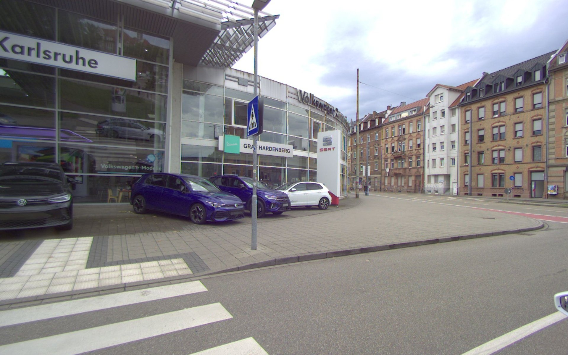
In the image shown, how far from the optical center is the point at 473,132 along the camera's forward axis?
150ft

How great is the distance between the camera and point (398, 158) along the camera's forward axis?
62.4m

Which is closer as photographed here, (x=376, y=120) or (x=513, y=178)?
(x=513, y=178)

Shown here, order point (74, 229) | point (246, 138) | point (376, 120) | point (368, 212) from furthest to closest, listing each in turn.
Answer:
point (376, 120) → point (368, 212) → point (74, 229) → point (246, 138)

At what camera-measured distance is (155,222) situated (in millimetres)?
8586

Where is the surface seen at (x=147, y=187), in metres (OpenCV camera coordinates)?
(-4.67, 0.25, 9.81)

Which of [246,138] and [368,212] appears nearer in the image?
[246,138]

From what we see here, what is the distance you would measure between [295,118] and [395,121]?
4741 cm

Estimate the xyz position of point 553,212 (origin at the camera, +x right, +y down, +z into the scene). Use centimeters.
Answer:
(1529, 181, 1664)

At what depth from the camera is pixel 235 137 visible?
15.6 meters

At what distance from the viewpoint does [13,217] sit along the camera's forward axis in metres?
6.36

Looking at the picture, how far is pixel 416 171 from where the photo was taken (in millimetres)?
56792

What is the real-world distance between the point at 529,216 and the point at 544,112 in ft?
106

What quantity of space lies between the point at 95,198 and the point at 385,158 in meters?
61.6

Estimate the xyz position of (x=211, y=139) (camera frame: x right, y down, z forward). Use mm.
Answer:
(-3896, -1997, 15172)

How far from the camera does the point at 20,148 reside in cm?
1647

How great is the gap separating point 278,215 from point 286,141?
33.0 feet

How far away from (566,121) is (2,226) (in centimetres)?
4929

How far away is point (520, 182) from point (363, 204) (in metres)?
33.4

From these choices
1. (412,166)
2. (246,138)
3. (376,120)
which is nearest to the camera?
(246,138)

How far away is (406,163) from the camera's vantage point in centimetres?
5948

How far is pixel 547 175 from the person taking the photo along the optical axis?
36.3 meters

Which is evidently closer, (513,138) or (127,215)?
(127,215)
